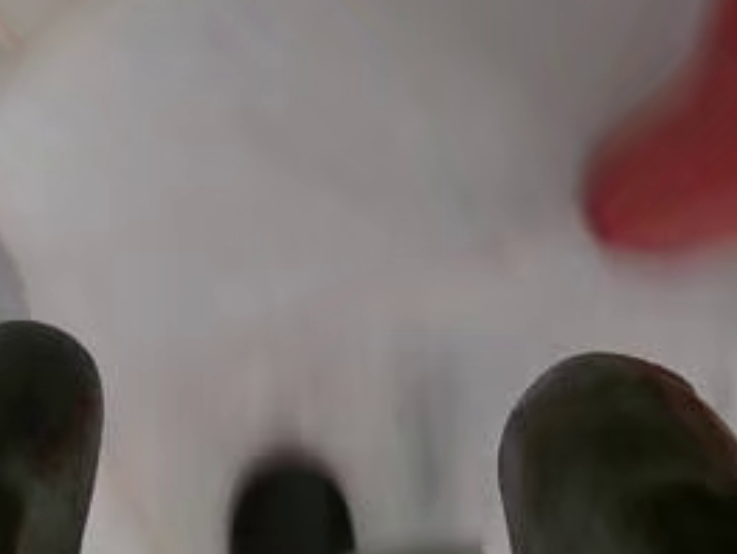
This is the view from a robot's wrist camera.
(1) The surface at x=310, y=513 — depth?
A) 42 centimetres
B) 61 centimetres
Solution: B) 61 centimetres
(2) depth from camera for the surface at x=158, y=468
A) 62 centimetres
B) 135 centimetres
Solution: A) 62 centimetres
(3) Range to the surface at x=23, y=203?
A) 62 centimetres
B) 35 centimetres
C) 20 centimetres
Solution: A) 62 centimetres
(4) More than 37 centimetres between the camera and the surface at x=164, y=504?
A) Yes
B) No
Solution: A) Yes
